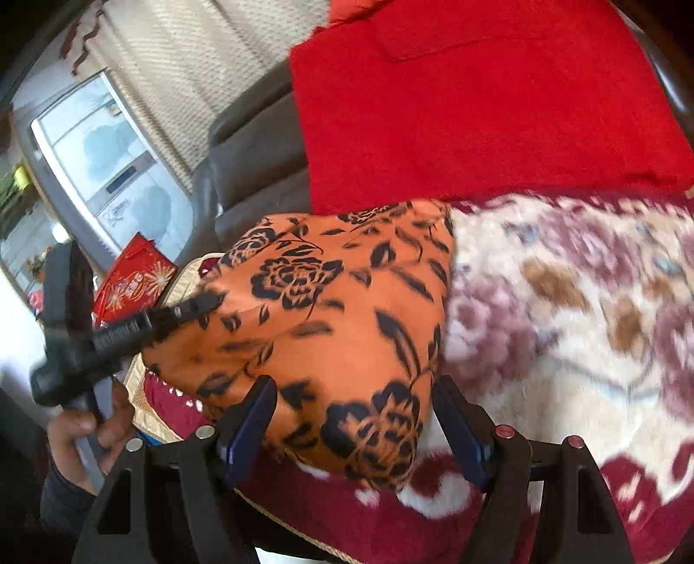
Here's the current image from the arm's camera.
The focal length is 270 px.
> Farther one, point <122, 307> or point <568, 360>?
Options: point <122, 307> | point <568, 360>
point <122, 307>
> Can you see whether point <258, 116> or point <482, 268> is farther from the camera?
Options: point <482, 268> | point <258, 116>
point <258, 116>
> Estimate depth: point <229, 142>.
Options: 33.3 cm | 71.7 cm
71.7 cm
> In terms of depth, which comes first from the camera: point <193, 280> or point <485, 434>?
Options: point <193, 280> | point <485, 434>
point <485, 434>
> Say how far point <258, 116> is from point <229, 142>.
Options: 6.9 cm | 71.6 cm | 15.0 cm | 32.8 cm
15.0 cm
